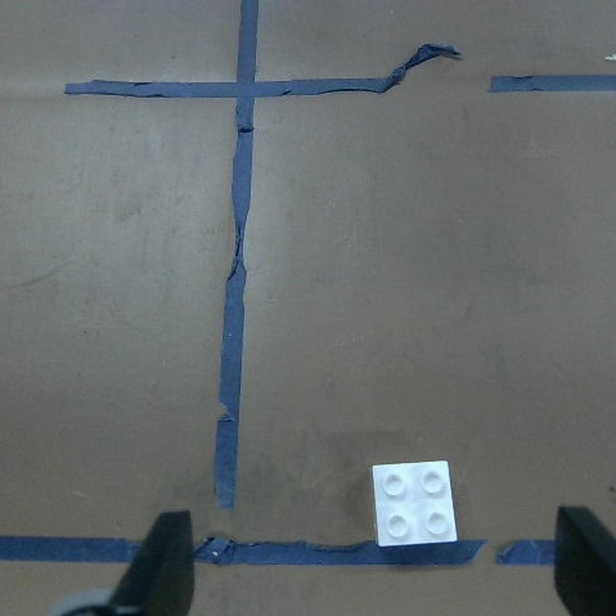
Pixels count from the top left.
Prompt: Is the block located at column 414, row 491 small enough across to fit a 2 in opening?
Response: Yes.

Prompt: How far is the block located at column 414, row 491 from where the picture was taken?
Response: Its depth is about 9.6 in.

